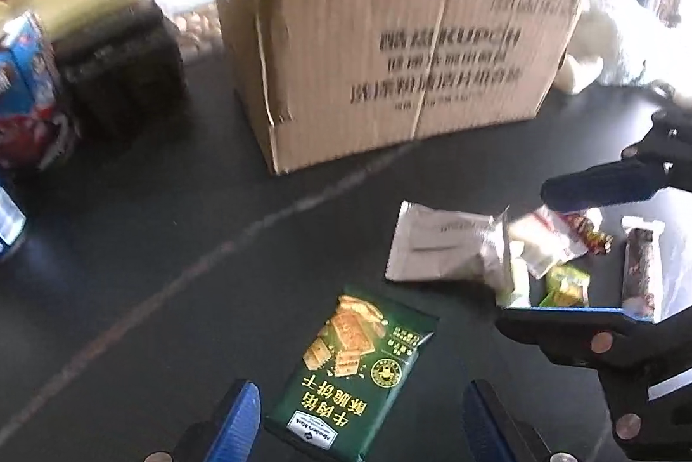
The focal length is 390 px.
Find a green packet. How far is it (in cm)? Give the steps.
Pixel: (352, 376)
Endpoints: (304, 352), (395, 401)
Size in pixels = √((395 - 304)² + (401 - 352)²) = 103 px
Real size ≈ 4.7 cm
Distance from the camera = focal length · real size / size in pixels = 390 · 4.7 / 103 = 17.8 cm
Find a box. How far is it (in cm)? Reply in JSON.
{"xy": [397, 27], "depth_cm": 17.2}
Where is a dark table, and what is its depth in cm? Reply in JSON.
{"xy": [123, 261], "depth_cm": 20.7}
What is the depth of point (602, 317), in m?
0.100
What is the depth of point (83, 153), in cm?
25.5
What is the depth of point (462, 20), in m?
0.179
